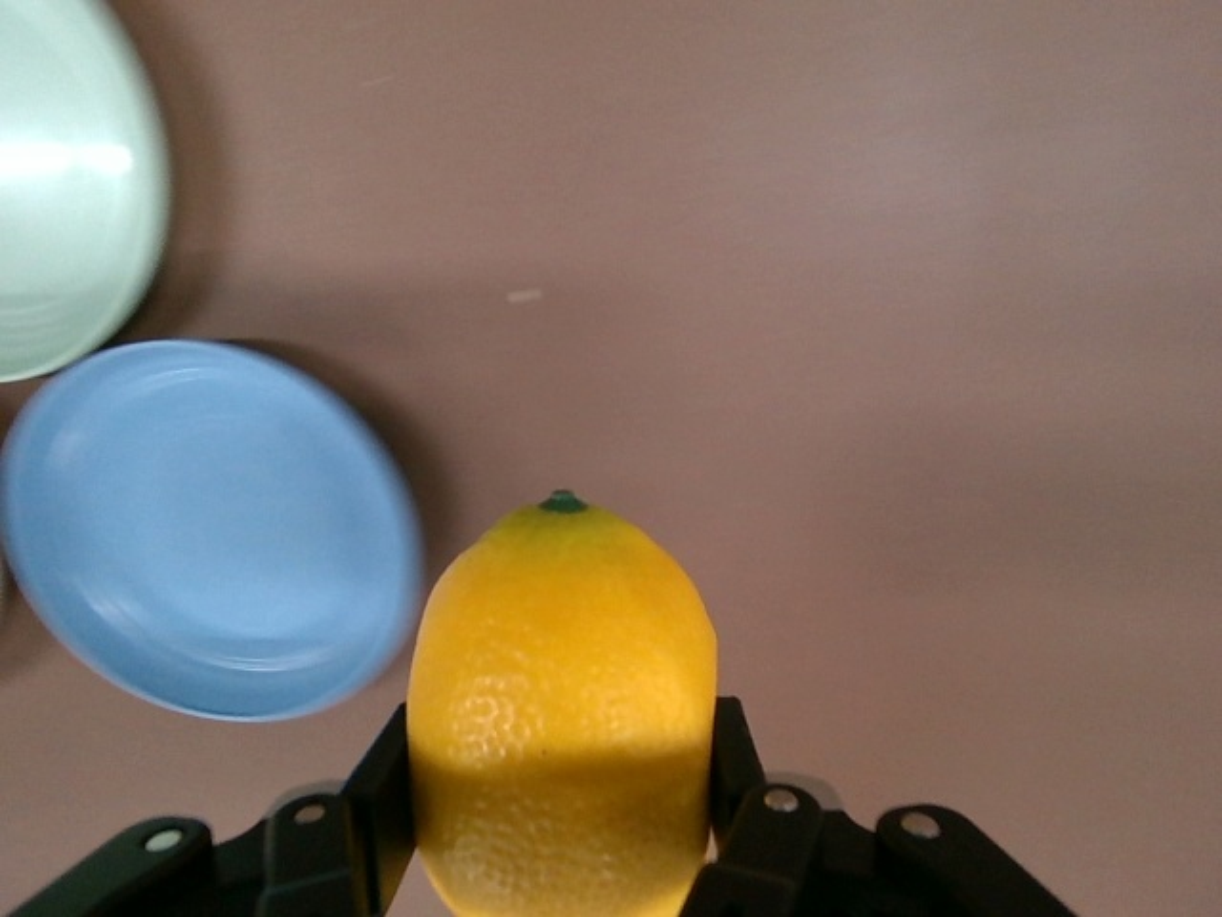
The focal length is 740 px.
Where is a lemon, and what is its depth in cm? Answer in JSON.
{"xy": [562, 686], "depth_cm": 12.2}
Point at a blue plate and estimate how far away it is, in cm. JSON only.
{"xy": [214, 533], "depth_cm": 36.2}
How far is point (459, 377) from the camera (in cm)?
34.4
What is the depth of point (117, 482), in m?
0.353
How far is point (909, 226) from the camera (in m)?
0.317
